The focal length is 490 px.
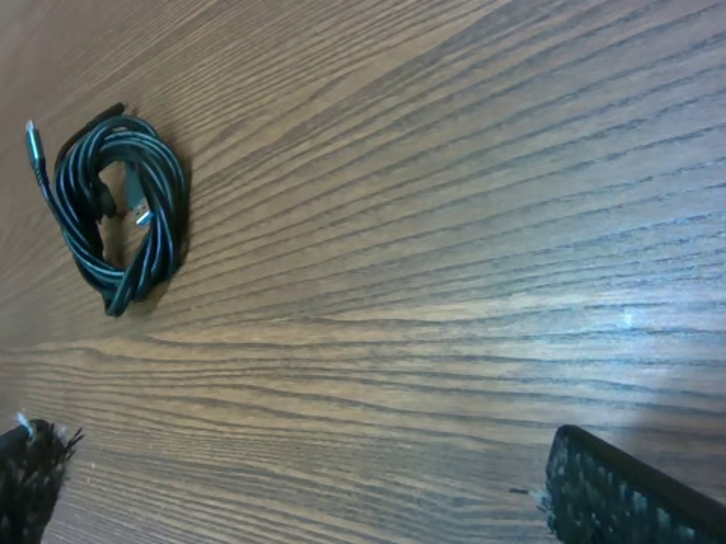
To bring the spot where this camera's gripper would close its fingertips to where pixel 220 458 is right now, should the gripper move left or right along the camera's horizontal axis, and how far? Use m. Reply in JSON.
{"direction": "left", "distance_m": 0.065}

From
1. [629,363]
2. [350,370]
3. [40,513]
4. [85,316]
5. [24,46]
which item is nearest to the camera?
[40,513]

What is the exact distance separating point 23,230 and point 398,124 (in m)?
0.383

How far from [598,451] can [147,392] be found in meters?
0.271

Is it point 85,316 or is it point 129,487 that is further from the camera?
point 85,316

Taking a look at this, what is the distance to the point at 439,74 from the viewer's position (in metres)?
0.216

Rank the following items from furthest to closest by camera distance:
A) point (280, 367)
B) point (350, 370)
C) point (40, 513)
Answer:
point (280, 367) > point (350, 370) > point (40, 513)

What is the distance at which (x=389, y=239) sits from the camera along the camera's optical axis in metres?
0.217

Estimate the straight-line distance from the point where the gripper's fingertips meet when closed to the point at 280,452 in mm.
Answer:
149

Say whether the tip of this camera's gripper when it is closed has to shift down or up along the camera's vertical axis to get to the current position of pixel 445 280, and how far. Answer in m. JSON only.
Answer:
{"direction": "up", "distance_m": 0.031}

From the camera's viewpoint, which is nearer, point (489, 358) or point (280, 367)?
point (489, 358)

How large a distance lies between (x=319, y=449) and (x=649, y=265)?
0.486 ft

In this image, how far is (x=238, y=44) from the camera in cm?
29.3

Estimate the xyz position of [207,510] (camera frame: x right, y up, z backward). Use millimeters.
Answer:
(-81, -125, -250)

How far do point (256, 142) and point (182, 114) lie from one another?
0.258 ft

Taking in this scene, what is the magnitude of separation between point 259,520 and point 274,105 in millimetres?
215

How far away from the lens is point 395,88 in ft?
0.745

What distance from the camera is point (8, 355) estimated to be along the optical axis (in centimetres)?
40.0

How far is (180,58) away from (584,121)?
26.3 centimetres

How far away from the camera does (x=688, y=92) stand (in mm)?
168

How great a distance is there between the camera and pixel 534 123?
0.192 meters

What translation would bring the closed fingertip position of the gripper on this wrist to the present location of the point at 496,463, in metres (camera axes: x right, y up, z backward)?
(0.058, -0.034, -0.087)

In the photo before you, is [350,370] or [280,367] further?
[280,367]

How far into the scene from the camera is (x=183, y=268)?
0.945 ft

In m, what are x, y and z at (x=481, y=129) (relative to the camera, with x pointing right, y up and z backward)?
(0.047, 0.057, -0.203)

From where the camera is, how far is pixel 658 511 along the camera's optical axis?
0.070 m

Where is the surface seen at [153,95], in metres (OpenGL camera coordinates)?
(-0.149, 0.126, -0.334)
